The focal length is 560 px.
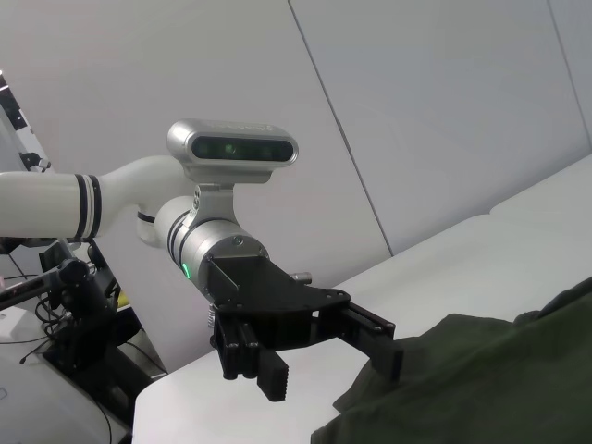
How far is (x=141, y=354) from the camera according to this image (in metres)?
2.072

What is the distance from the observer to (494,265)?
0.699 m

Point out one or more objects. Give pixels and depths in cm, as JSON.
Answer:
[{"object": "shirt", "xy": [481, 379], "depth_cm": 47.1}]

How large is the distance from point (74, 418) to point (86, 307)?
1.500ft

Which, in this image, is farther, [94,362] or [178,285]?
[94,362]

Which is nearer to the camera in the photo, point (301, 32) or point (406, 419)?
point (406, 419)

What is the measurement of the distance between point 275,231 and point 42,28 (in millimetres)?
410

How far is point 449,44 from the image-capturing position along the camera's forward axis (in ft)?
2.738

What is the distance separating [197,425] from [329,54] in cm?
52.2

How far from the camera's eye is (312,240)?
0.863m

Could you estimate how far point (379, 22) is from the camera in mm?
803

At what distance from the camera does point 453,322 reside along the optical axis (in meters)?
0.607

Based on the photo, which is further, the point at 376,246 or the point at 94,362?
the point at 94,362

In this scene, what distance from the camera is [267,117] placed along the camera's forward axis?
31.48 inches

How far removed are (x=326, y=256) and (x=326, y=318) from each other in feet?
1.694

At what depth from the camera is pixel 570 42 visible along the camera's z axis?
0.877 meters

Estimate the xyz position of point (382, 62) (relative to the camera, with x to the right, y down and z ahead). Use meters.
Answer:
(0.118, -0.235, 0.818)

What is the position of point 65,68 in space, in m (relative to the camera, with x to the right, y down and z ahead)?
(-0.305, -0.200, 0.732)
